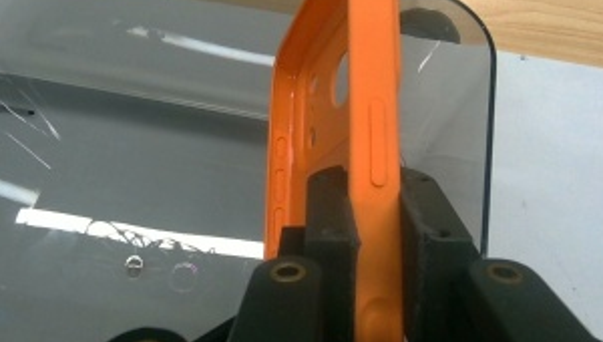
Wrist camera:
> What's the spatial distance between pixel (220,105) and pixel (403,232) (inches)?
6.3 in
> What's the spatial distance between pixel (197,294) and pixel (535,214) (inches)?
6.4 in
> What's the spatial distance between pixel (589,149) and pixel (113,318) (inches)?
9.5 in
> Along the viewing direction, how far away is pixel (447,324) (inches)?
2.9 in
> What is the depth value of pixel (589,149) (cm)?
21.7 cm
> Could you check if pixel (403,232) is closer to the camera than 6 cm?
no
